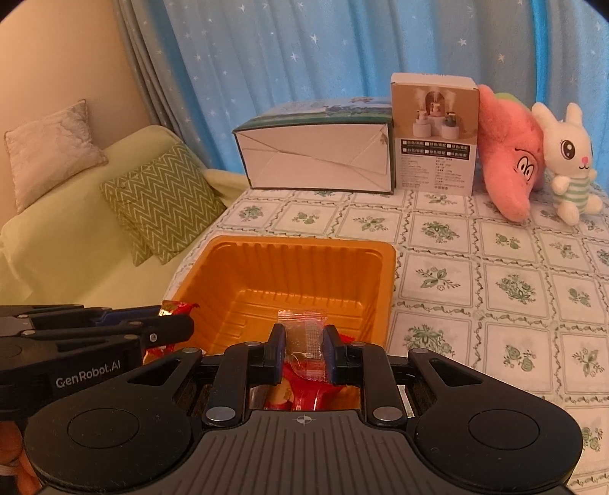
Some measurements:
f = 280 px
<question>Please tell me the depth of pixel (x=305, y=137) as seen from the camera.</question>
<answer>43.4 centimeters</answer>
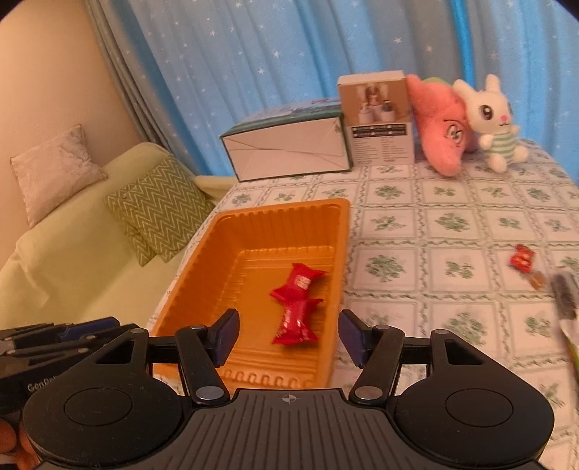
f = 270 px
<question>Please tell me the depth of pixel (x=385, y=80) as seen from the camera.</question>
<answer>40.4 centimeters</answer>
